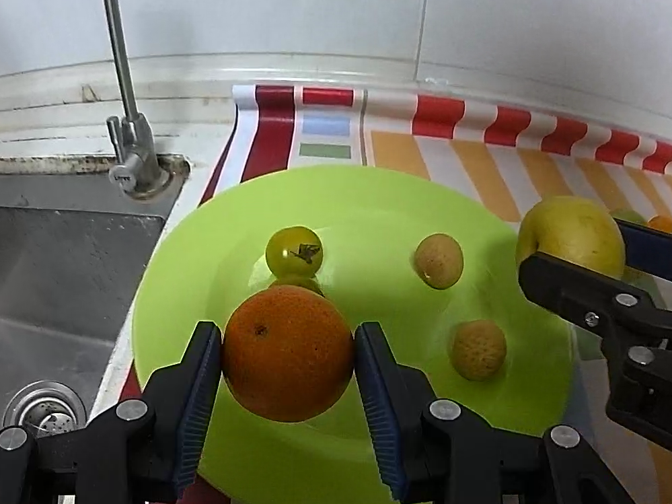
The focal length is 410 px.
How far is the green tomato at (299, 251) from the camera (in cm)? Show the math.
True size ~ 2.9 cm
Edges: (265, 252), (322, 251)
Size in the image = sqrt((322 - 265)**2 + (252 - 251)**2) = 57 px
Distance = focal length * true size / size in the image = 410 * 2.9 / 57 = 20.9 cm
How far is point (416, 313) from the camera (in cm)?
20.3
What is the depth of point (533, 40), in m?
0.292
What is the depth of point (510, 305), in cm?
19.6
